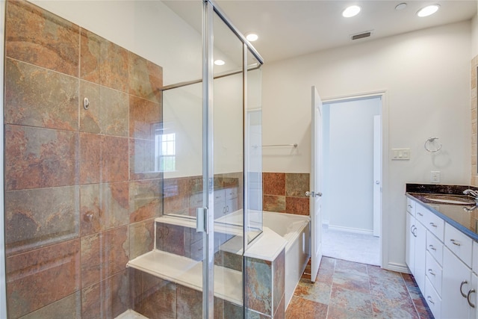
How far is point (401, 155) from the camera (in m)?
2.44
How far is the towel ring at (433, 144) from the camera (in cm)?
233.8
